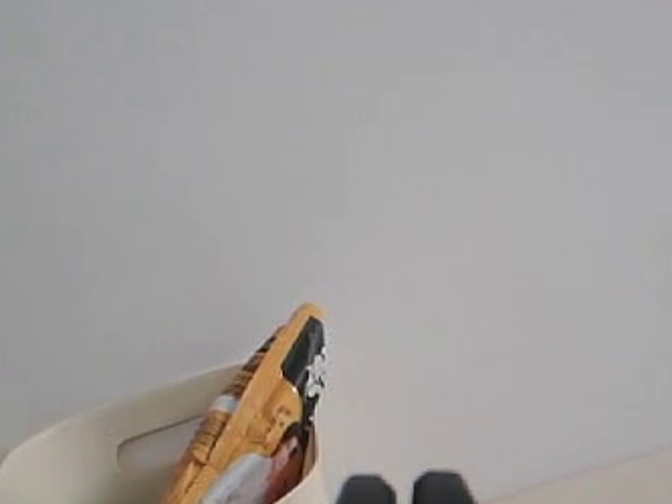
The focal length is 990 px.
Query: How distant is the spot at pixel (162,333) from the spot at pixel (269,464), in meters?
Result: approx 0.197 m
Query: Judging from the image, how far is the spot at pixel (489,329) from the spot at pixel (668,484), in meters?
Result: Somewhere around 0.152 m.
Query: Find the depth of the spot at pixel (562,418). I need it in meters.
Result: Close to 0.662 m.
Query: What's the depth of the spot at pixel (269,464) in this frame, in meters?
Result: Its depth is about 0.469 m.
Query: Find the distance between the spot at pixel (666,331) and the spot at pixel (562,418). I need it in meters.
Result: ~0.091 m
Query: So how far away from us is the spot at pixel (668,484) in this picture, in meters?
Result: It's 0.626 m away.
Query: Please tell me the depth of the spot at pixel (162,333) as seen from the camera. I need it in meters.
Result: 0.643 m, roughly.
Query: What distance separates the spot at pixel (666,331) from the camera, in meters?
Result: It's roughly 0.650 m from the lens.
